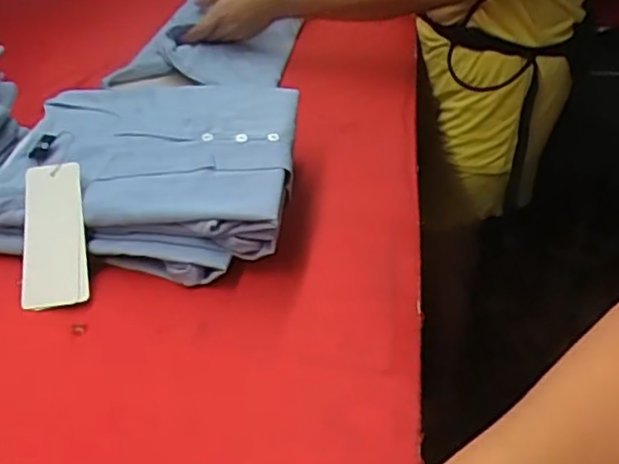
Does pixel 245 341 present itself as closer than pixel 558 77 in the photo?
Yes

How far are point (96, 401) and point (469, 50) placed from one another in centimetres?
81.8

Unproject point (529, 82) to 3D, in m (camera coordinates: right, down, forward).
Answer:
(0.342, -0.232, 1.035)

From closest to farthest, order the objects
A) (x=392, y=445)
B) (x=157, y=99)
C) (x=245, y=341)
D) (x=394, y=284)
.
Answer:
(x=392, y=445) → (x=245, y=341) → (x=394, y=284) → (x=157, y=99)

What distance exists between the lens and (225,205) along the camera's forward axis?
1.718ft

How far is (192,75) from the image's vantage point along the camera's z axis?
816 millimetres

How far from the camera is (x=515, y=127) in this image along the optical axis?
106.1 cm

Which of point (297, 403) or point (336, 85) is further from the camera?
point (336, 85)

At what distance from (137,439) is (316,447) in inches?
4.62

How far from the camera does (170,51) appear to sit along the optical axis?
2.756 feet

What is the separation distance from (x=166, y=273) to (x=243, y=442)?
0.168 meters

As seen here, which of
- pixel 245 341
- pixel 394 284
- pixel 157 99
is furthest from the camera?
pixel 157 99

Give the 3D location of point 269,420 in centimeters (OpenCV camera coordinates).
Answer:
(-2.7, 12.7, 44.5)

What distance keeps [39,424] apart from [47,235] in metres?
0.158

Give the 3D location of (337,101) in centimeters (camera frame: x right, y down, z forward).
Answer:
(4.4, -20.6, 104.2)

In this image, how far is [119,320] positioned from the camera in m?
0.500

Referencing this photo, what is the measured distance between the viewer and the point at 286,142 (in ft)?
1.939

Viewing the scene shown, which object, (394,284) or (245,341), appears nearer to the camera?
(245,341)

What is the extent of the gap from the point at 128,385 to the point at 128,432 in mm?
36

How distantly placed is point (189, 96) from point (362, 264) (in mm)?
248

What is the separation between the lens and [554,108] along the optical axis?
109.5 cm

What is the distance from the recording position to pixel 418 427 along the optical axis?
1.478 feet

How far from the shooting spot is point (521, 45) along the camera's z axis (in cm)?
102.3
